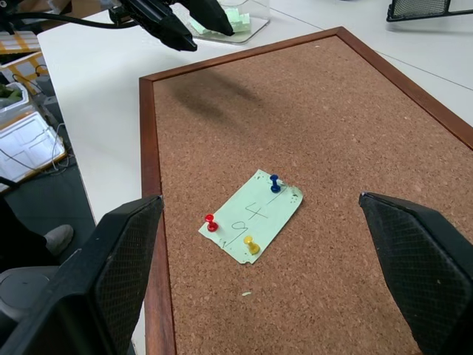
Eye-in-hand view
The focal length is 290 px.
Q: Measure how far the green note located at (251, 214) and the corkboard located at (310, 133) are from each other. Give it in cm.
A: 10.6 cm
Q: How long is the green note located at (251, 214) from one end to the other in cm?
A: Best guess, 7.4 cm.
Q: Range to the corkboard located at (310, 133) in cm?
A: Around 27.9 cm.
